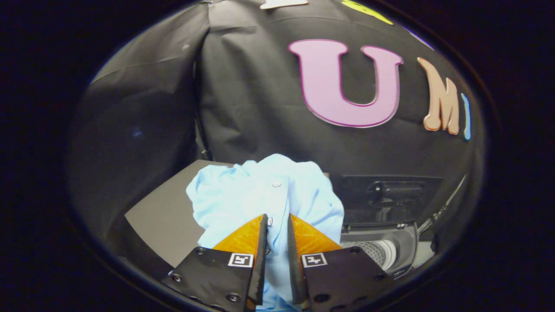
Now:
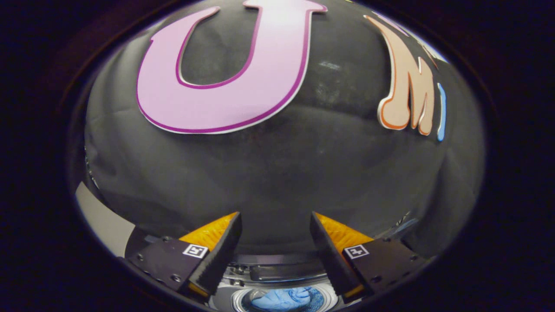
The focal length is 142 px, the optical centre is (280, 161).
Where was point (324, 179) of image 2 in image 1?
[402, 156]
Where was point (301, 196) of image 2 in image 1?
[392, 166]
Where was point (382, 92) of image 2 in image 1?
[425, 113]
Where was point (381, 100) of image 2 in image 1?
[425, 117]
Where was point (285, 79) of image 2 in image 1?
[392, 109]
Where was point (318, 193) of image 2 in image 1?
[399, 164]
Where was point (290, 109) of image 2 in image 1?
[393, 123]
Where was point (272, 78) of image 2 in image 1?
[387, 109]
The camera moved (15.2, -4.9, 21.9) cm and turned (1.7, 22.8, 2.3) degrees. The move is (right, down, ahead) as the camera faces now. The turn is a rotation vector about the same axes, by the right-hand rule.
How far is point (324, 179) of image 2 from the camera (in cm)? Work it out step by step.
Same point in image 1: (402, 156)
Lens distortion: too large to triangulate
Depth ≈ 21.1 cm
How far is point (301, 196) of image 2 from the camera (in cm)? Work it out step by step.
Same point in image 1: (392, 166)
Lens distortion: too large to triangulate
Depth ≈ 22.3 cm
